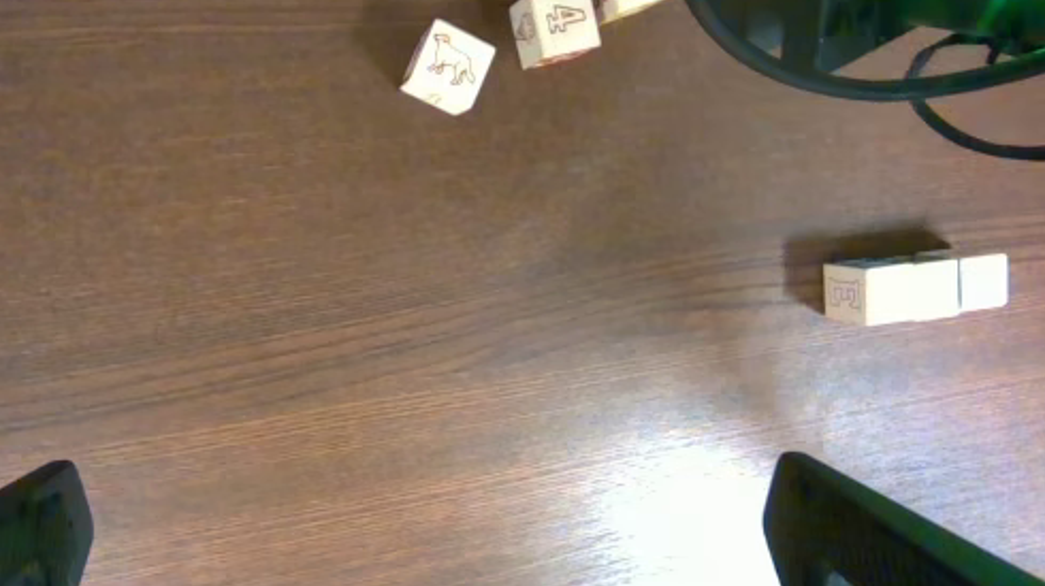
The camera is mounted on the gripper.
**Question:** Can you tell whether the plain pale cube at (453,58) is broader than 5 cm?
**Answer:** Nope.

